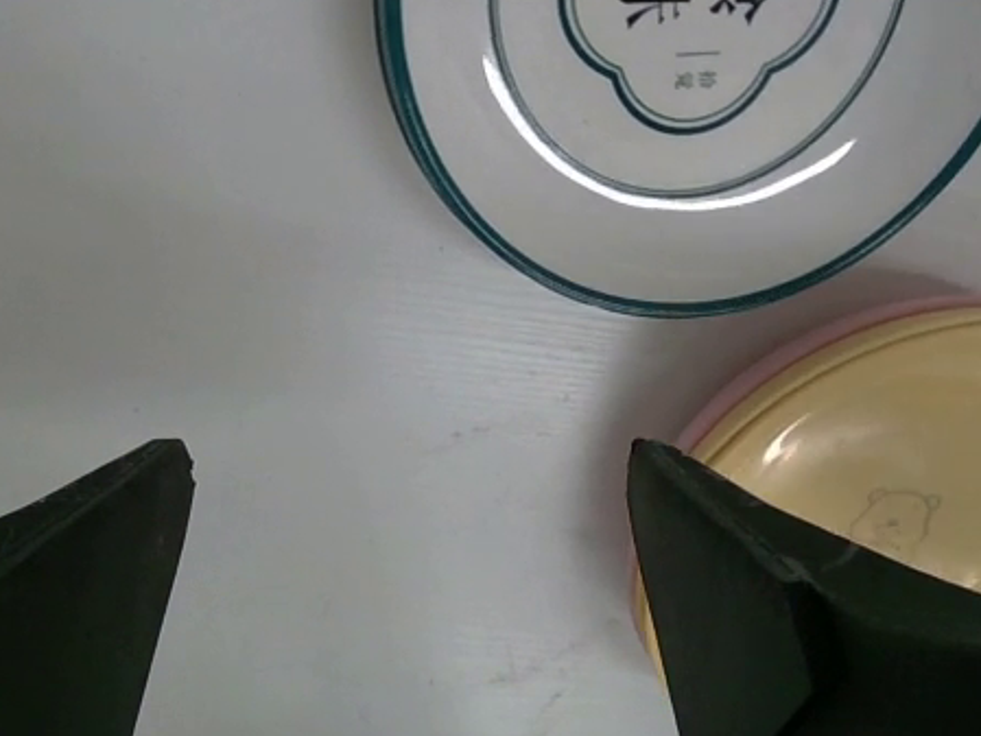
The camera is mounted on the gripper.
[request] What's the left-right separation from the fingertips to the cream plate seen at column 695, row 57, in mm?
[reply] 83 millimetres to the right, approximately.
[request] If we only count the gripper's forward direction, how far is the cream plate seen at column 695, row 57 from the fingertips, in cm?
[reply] The cream plate seen at column 695, row 57 is 14.7 centimetres ahead.
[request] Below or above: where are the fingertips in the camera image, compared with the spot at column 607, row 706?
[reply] The fingertips appear above the spot at column 607, row 706 in the camera image.
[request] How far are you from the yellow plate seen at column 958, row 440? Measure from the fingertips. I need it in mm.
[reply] Around 251 millimetres, I'd say.
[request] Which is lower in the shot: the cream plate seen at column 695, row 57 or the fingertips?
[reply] The fingertips are lower in the shot.
